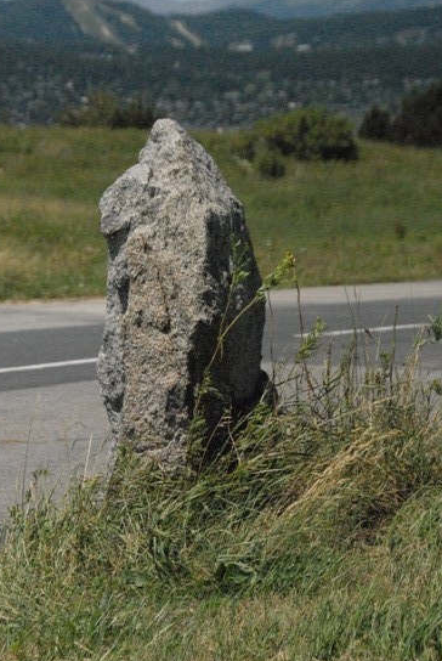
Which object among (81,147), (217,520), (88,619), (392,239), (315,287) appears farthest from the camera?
(81,147)

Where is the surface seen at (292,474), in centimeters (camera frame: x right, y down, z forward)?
(25, 51, 537)

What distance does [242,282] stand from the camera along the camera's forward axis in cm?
562

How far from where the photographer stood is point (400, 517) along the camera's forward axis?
5403 mm

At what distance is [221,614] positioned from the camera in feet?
14.5

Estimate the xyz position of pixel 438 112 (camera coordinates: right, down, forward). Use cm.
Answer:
(808, -808, 5609)

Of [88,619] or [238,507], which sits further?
[238,507]

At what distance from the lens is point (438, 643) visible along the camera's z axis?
415 cm

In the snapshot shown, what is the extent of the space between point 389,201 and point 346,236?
9575 mm

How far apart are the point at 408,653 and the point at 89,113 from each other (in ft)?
169

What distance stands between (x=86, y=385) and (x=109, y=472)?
4595mm

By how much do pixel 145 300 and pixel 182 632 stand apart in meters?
1.50

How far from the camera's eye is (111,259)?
5.66 meters

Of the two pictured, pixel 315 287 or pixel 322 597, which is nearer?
pixel 322 597

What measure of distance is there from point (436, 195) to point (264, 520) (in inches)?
1342

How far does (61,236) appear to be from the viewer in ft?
79.9

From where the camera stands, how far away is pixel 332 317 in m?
13.9

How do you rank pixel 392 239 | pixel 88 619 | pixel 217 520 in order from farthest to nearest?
pixel 392 239, pixel 217 520, pixel 88 619

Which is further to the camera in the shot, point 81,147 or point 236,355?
point 81,147

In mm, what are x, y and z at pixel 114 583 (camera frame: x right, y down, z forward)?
(-329, 785, 4679)

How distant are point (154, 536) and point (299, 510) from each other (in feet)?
1.74

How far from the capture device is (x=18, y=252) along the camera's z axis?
21400 millimetres

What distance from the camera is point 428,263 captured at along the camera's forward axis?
21.2 meters
